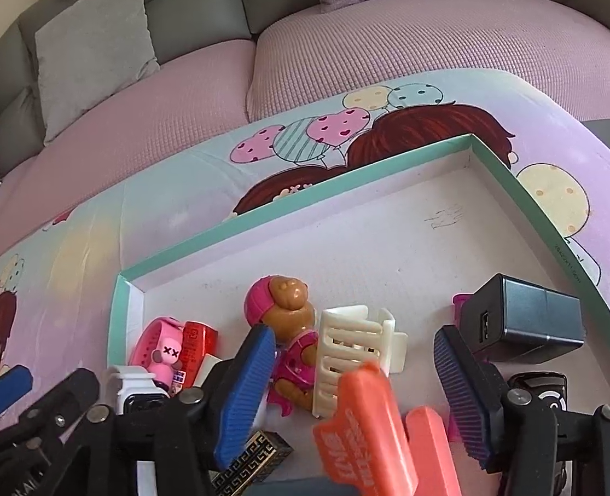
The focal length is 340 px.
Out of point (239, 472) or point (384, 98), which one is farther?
point (384, 98)

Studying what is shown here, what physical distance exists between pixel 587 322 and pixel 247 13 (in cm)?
98.2

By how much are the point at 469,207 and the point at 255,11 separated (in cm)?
85.6

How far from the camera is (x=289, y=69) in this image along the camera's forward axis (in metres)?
0.46

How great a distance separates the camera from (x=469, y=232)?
0.649ft

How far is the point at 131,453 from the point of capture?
6.6cm

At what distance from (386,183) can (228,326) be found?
14.6 cm

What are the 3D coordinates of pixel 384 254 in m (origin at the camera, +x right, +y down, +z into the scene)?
(0.050, 0.004, 0.209)

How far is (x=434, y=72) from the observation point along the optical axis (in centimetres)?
33.2

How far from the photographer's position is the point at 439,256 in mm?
196

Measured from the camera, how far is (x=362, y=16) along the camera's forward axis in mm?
518

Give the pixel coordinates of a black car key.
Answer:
(542, 390)

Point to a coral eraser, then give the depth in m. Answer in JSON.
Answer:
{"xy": [436, 480], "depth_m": 0.113}

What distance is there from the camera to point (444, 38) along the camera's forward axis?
1.310ft

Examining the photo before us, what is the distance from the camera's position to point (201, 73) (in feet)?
1.95

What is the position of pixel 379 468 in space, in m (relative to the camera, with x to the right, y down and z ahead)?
(0.018, 0.061, 0.077)

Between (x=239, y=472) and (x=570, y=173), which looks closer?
(x=239, y=472)

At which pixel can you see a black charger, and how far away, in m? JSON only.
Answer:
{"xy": [526, 310], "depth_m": 0.116}

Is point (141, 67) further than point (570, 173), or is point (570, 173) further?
point (141, 67)

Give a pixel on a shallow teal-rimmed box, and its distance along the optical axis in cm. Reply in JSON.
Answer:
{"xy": [291, 206], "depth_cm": 23.0}

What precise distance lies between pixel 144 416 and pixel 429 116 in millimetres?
306
